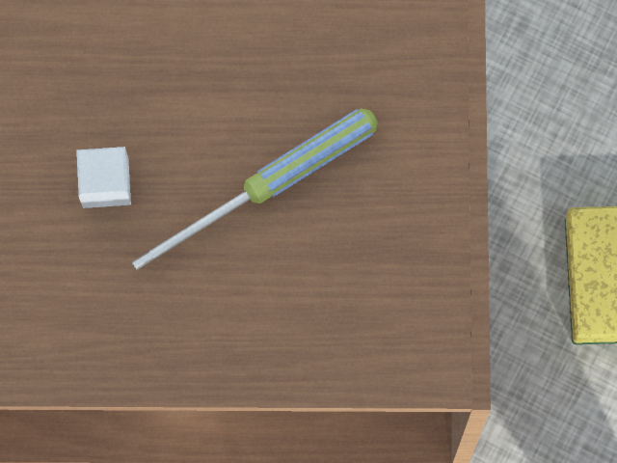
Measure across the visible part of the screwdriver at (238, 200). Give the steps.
Physical size ≈ 13.7 cm
Edge pixels: (134, 265), (374, 116)
Size in the image = sqrt((374 - 134)^2 + (265 - 116)^2) = 282 px
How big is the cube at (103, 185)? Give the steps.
Physical size ≈ 2.8 cm
Edge pixels: (101, 149), (105, 206)
Size in the image = sqrt((105 - 101)^2 + (206 - 149)^2) = 57 px
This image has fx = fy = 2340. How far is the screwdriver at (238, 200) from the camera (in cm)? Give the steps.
Depth = focal length * physical size / size in the image = 2340 * 13.7 / 282 = 113.7 cm
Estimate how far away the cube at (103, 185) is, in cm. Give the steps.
Depth = focal length * physical size / size in the image = 2340 * 2.8 / 57 = 114.9 cm
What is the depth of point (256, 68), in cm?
116.2
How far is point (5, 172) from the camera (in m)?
1.149
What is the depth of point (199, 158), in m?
1.150
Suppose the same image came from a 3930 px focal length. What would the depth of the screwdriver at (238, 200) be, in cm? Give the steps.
Depth = focal length * physical size / size in the image = 3930 * 13.7 / 282 = 190.9 cm
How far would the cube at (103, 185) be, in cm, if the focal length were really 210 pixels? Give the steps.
Depth = focal length * physical size / size in the image = 210 * 2.8 / 57 = 10.3 cm
